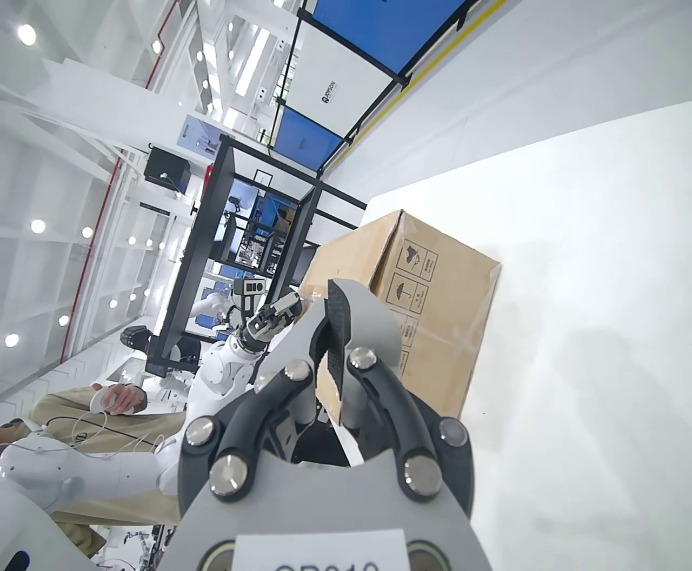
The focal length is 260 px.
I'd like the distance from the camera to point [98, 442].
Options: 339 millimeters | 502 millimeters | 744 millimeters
744 millimeters
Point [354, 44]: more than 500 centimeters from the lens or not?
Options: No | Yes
No
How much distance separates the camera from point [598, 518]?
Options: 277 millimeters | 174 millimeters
174 millimeters
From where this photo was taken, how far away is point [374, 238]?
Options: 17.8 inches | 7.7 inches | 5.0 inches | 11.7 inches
11.7 inches
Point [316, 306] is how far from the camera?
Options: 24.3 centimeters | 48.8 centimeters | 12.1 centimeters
12.1 centimeters
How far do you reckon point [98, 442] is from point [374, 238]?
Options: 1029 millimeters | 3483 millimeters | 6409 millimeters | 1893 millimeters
1029 millimeters
